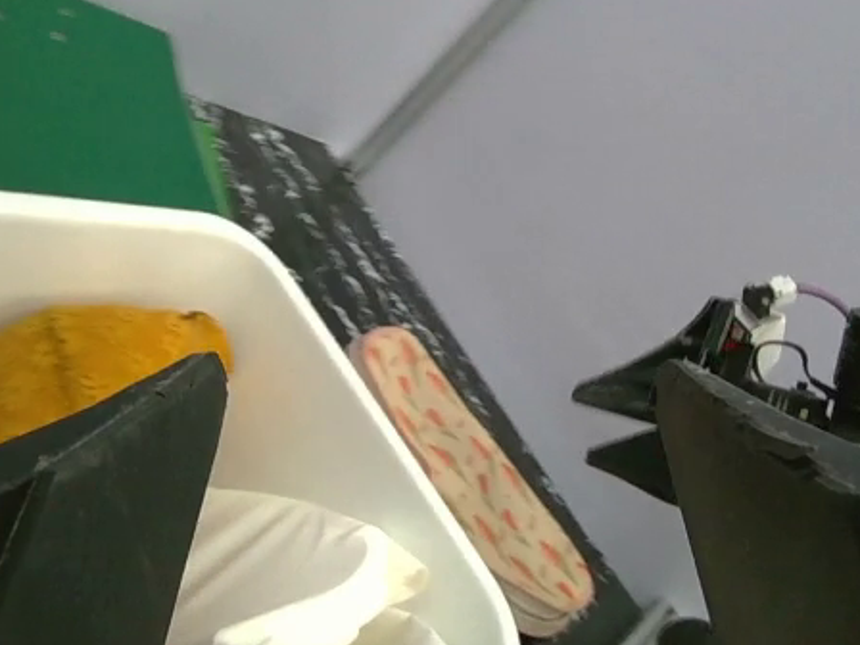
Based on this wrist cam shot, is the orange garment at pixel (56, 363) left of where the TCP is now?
yes
